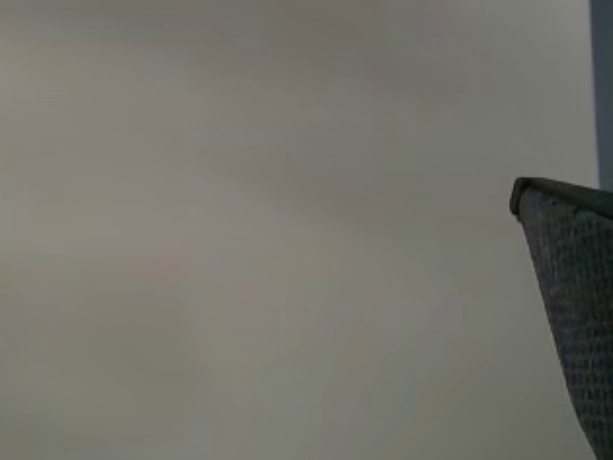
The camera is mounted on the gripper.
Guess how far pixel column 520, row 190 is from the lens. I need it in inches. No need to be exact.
~4 inches
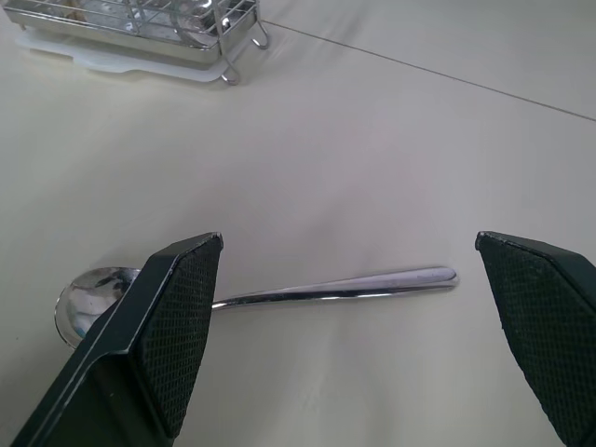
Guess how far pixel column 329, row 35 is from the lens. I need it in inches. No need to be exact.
~13 inches
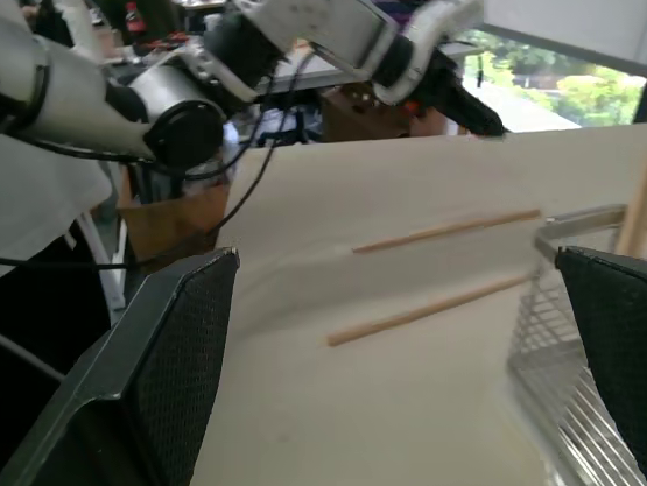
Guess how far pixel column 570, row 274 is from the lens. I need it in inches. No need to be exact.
~4 inches
